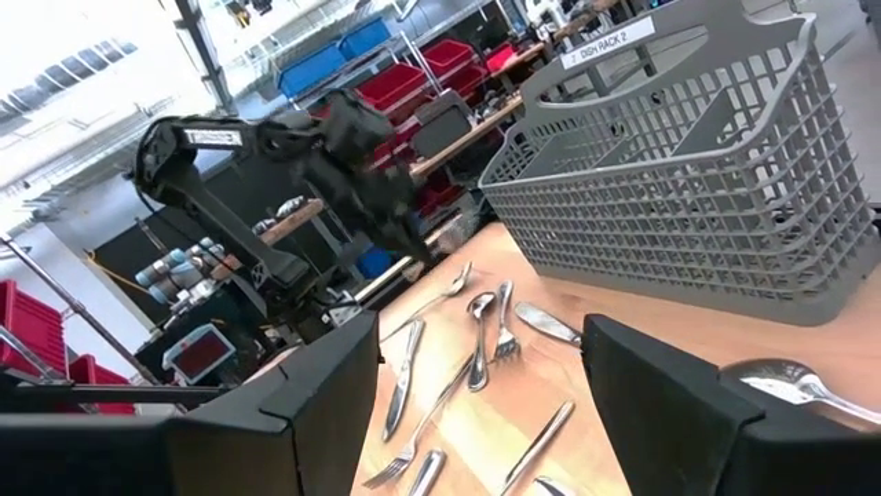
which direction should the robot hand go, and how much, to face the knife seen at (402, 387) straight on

2.2 inches to the left, 10.3 inches down

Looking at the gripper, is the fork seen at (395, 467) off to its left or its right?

left

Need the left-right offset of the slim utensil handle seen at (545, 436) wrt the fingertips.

2.5 inches to the right

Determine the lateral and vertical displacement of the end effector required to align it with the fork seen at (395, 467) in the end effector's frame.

2.0 inches to the left, 10.1 inches down

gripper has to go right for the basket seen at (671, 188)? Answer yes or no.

yes

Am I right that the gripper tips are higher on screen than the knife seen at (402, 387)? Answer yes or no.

yes

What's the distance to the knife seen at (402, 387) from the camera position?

roughly 19.5 inches

